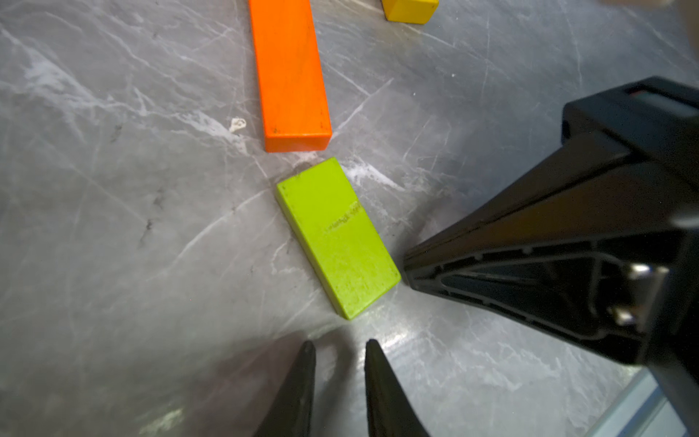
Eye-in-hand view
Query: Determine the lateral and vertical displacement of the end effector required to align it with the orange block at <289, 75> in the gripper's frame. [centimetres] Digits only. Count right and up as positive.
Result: [-2.3, +9.0]
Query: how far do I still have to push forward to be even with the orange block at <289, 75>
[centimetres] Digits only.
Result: 6.0
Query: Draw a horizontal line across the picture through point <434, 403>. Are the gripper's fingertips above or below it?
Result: above
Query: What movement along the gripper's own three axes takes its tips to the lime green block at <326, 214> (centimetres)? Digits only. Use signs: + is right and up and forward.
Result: [-0.7, +4.2, +2.7]
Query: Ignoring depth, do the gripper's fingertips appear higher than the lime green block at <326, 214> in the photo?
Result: no
